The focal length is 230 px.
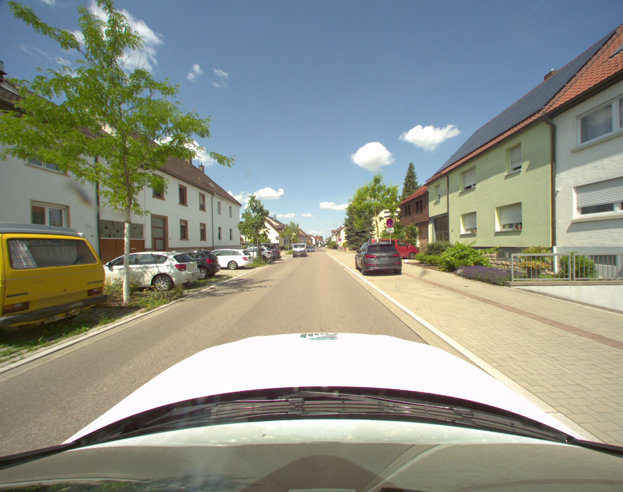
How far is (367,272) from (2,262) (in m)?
10.9

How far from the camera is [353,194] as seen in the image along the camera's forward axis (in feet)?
58.9

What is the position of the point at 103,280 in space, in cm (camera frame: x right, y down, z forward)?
(-477, 81, 523)

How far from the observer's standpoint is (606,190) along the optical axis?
26.9ft

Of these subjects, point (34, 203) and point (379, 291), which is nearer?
point (379, 291)

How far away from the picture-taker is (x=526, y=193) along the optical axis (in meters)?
11.2

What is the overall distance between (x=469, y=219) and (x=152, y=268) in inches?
719

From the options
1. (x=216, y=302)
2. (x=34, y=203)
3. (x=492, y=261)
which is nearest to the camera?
(x=216, y=302)

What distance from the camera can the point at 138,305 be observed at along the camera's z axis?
20.7ft

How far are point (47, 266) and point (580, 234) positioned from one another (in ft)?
51.7

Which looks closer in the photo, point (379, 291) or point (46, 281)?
point (46, 281)

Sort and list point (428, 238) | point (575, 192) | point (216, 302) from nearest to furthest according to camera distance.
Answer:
point (216, 302)
point (575, 192)
point (428, 238)

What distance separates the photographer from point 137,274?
8280 mm

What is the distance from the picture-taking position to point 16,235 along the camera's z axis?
3.93 m

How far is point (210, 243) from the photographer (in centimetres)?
2567

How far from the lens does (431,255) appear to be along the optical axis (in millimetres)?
15567

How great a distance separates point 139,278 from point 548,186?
16900mm

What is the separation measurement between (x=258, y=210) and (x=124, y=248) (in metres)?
13.5

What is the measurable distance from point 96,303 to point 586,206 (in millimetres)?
15960

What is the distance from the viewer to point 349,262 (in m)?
19.5

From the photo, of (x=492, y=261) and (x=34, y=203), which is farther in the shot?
(x=492, y=261)

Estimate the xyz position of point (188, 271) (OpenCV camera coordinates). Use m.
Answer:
(-4.82, 1.01, 8.79)

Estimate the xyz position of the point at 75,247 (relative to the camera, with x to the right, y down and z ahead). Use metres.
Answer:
(-5.30, 0.06, 5.14)
